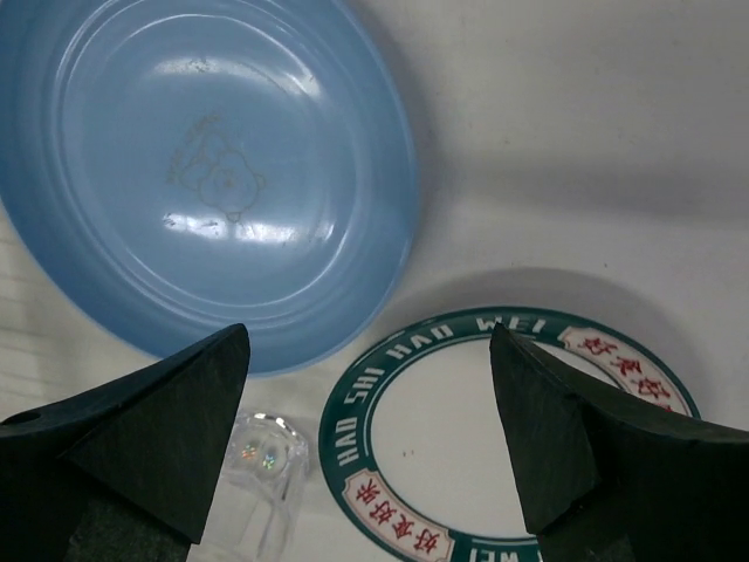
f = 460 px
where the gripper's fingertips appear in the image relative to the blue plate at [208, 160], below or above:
below
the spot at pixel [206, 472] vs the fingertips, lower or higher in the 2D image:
lower
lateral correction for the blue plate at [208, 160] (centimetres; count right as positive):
-7.9
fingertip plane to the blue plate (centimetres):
10.1
